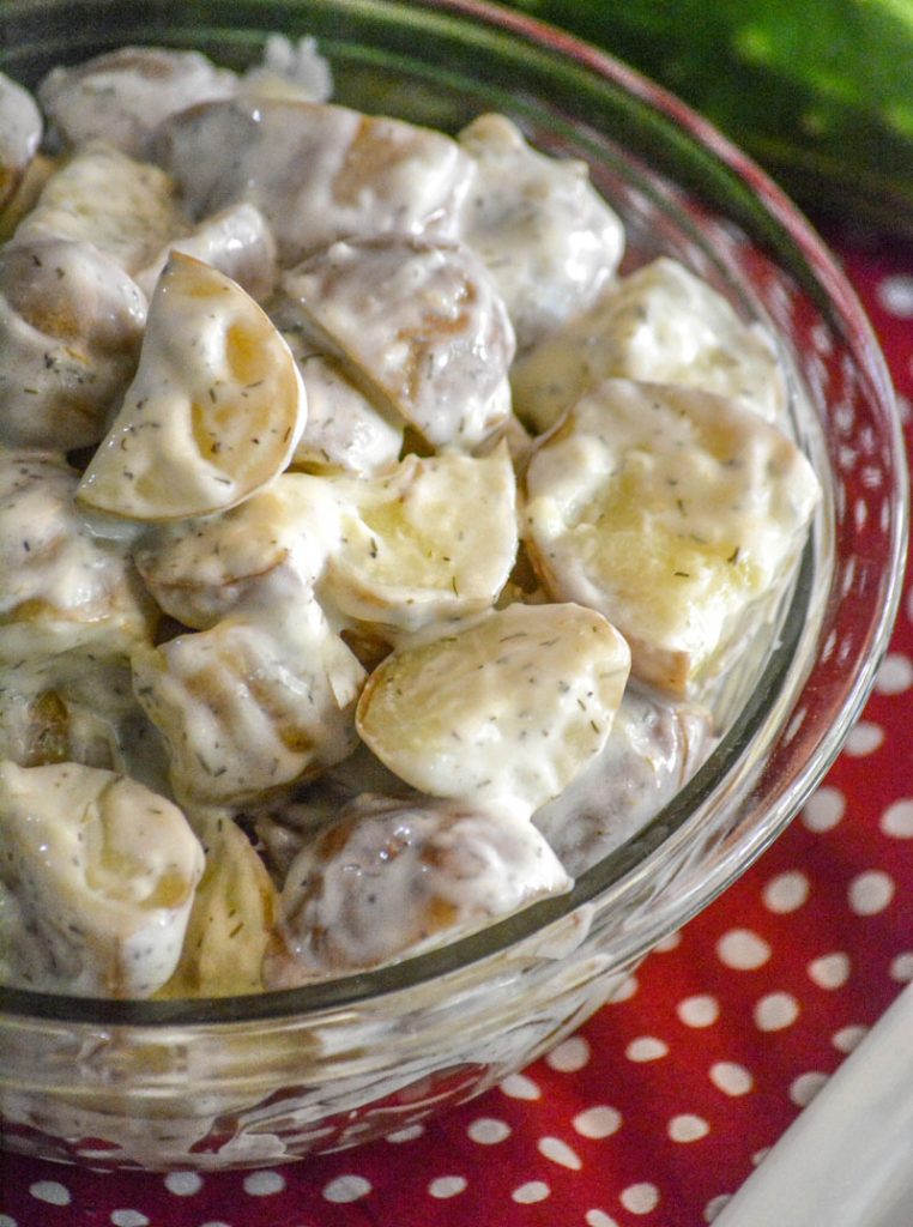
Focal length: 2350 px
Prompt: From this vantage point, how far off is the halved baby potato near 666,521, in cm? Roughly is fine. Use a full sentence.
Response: The depth of the halved baby potato near 666,521 is 31 cm.

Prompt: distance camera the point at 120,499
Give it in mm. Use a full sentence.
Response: The z-distance from the camera to the point at 120,499 is 283 mm.

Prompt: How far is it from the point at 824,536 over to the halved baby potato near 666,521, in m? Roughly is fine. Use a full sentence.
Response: The estimated distance from the halved baby potato near 666,521 to the point at 824,536 is 0.03 m.

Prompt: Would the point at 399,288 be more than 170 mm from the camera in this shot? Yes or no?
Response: Yes

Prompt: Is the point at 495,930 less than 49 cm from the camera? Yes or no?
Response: Yes

